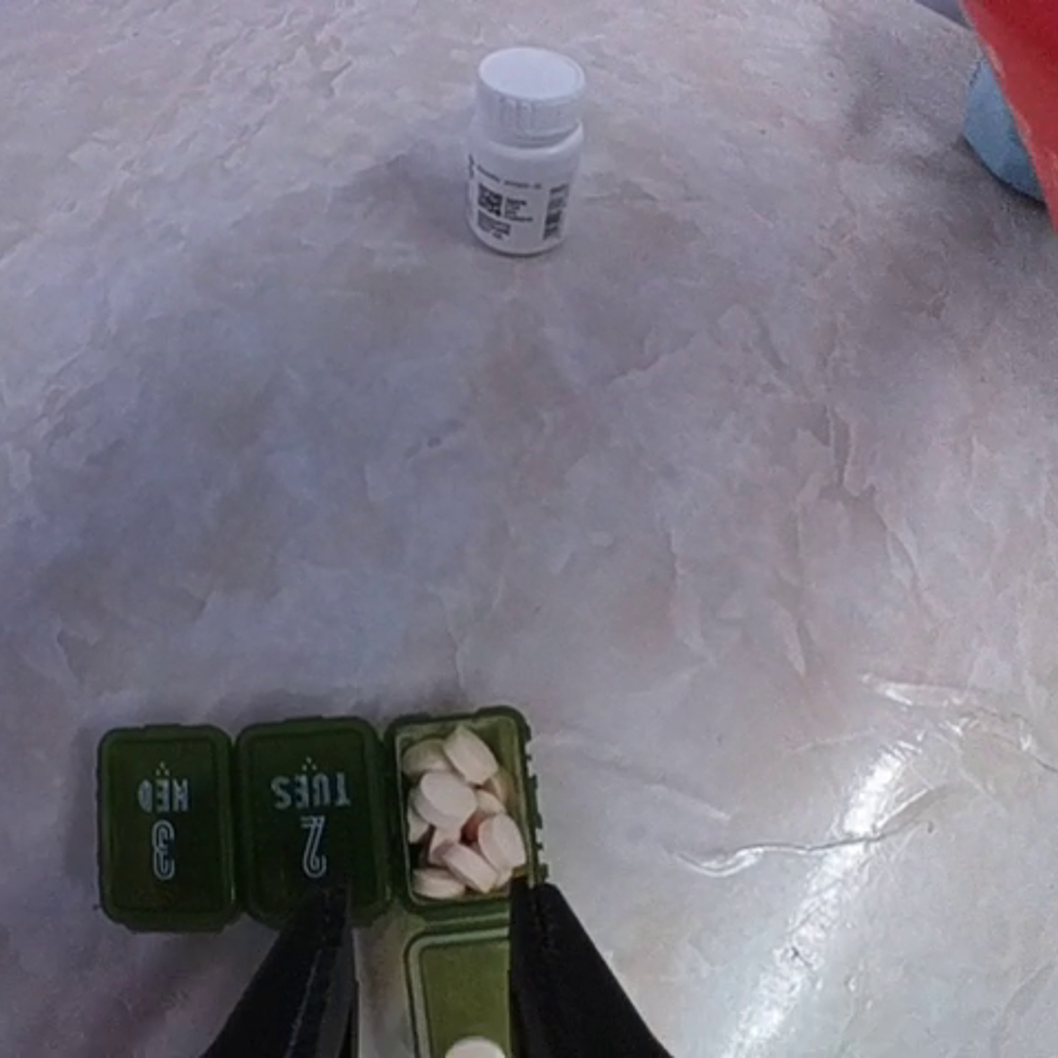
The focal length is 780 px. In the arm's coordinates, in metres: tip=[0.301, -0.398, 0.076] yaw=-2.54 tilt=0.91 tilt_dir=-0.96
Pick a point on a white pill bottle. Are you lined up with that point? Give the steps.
White pill bottle: pixel (523, 137)
Going straight down, the gripper lands at: (435, 905)
Offset right in the picture ≈ 0.029 m
Offset up in the picture ≈ 0.180 m
Picture right, in the arm's axes = (cos(yaw), sin(yaw)) = (cos(-2.54), sin(-2.54)) = (-0.824, -0.566)
Picture up, in the arm's axes = (-sin(yaw), cos(yaw)) = (0.566, -0.824)
Move = offset right × picture right + offset up × picture up = 0.029 × (-0.824, -0.566) + 0.180 × (0.566, -0.824) = (0.078, -0.165) m
Target = tip + move = (0.301, -0.398) + (0.078, -0.165) = (0.379, -0.563) m
Distance to move = √(0.078² + (-0.165)²) = 0.183 m
Lined up (within 0.02 m)? 0.183 ≥ 0.02, so no
